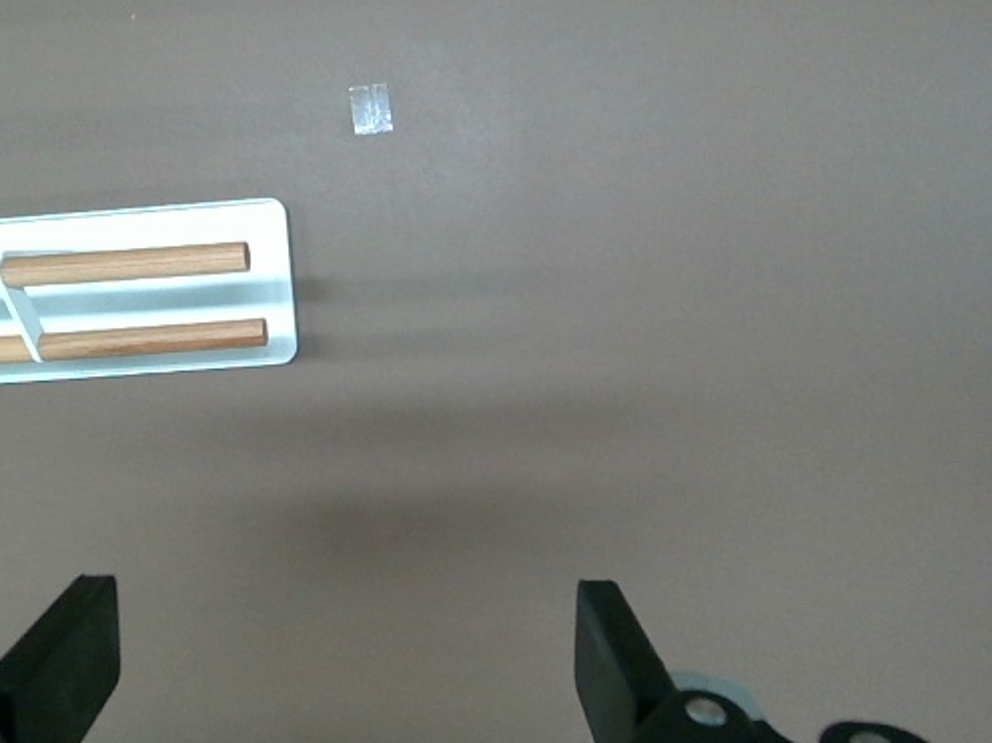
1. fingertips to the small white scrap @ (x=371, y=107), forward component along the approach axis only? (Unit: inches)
13.4
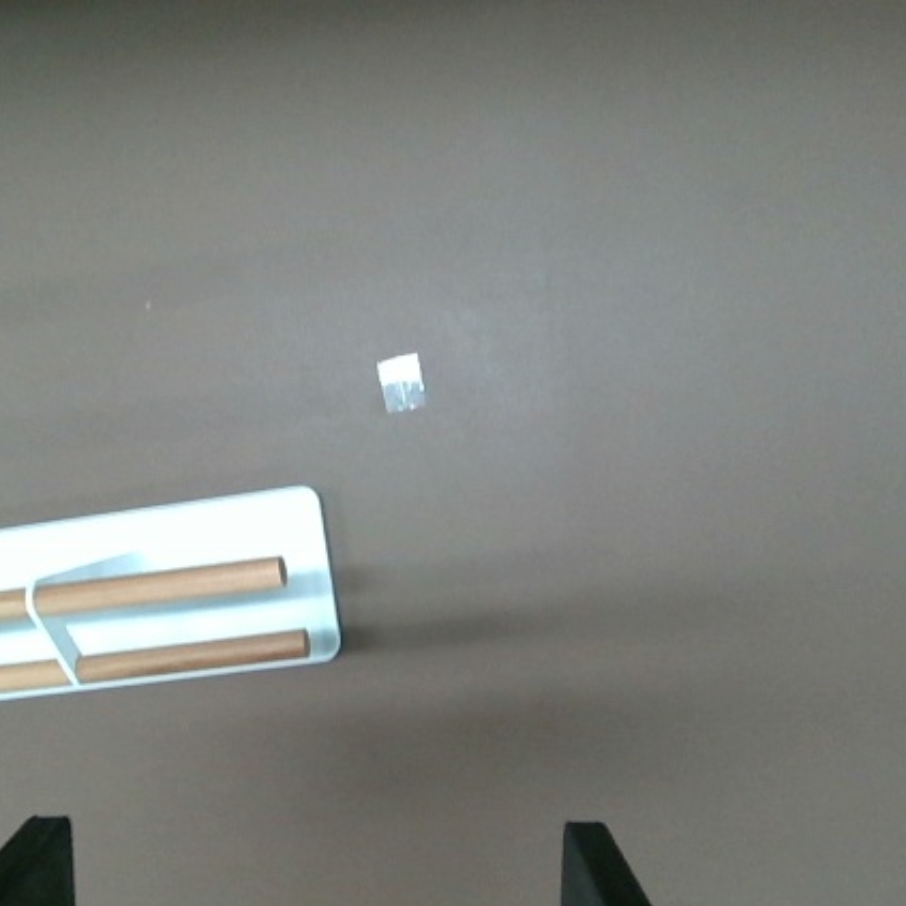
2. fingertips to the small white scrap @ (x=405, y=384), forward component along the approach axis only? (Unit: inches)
13.2
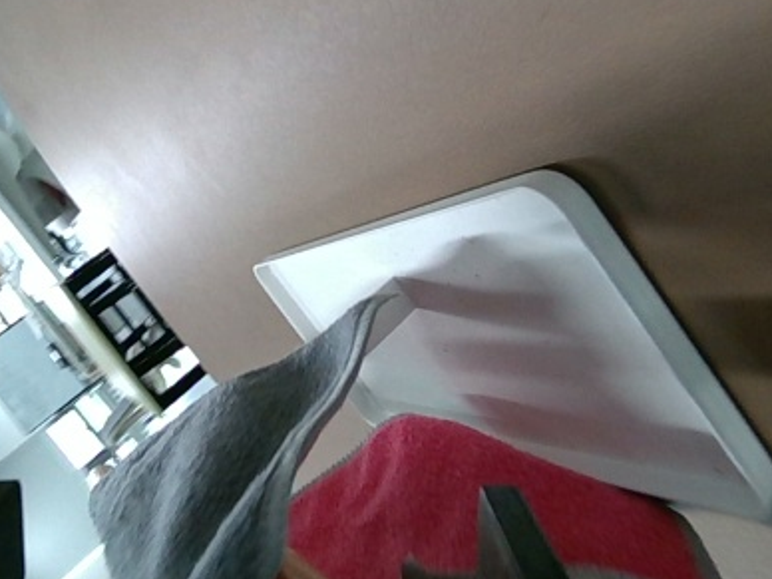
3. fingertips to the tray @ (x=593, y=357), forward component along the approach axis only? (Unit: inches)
2.1
